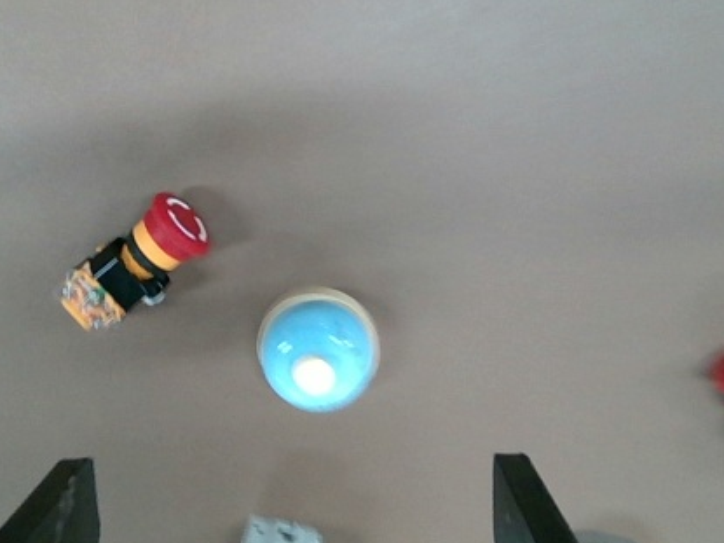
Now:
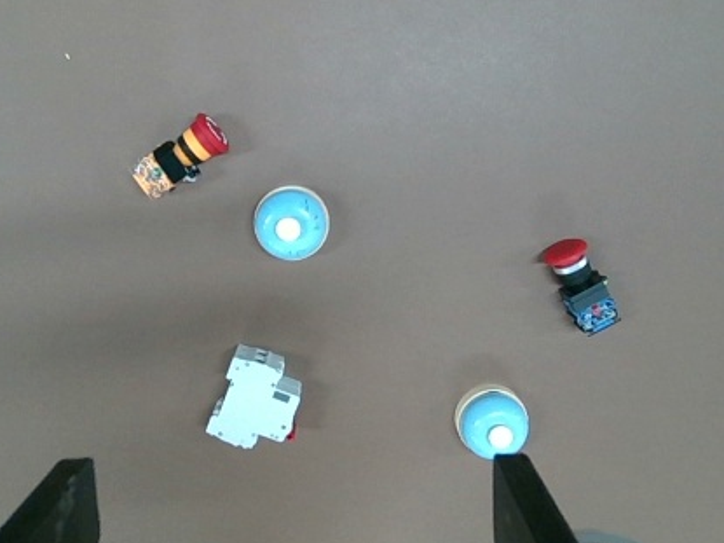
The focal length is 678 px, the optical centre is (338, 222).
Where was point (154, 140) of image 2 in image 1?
[90, 238]
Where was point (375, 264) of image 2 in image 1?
[450, 395]
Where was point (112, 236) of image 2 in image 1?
[47, 380]
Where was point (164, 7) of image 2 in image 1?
[85, 25]
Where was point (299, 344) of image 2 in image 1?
[341, 514]
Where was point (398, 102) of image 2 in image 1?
[474, 148]
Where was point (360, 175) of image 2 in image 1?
[419, 266]
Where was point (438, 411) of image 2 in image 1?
out of view
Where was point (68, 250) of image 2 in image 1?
out of view
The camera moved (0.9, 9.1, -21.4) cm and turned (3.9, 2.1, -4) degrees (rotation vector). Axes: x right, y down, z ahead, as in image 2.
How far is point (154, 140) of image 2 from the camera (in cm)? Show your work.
In image 1: (90, 238)
Lens distortion: small
Without the rotation = (90, 238) rotated by (-3.9, -2.1, 4) degrees = (58, 266)
Shift in y = 266 − 140 = 126 px
Pixels from centre = 266 − 222 = 44 px
Depth = (focal length × move down − pixels from centre × move ahead) / shift = (678 × 9.1 − 44 × (-21.4)) / 126 = (6169.8 − (-941.6)) / 126 = 7111.4 / 126 = 56.4 cm
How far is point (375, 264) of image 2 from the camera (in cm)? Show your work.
In image 1: (450, 395)
Lens distortion: small
Without the rotation = (450, 395) rotated by (-3.9, -2.1, 4) degrees = (413, 451)
Shift in y = 451 − 264 = 187 px
Pixels from centre = 451 − 222 = 229 px
Depth = (focal length × move down − pixels from centre × move ahead) / shift = (678 × 9.1 − 229 × (-21.4)) / 187 = (6169.8 − (-4900.6)) / 187 = 11070.4 / 187 = 59.2 cm
